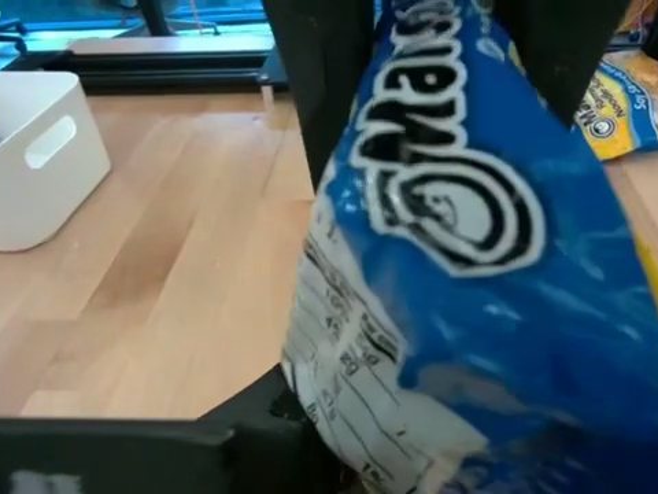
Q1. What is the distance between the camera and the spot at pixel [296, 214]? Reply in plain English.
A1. Measured from the camera, the spot at pixel [296, 214] is 35.8 cm away.

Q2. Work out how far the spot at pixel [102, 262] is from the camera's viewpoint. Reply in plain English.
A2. The spot at pixel [102, 262] lies at roughly 34.2 cm from the camera.

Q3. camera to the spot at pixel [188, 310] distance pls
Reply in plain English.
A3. Relative to the camera, the spot at pixel [188, 310] sits at a depth of 30.1 cm.

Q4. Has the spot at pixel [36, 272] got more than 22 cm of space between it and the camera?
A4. yes

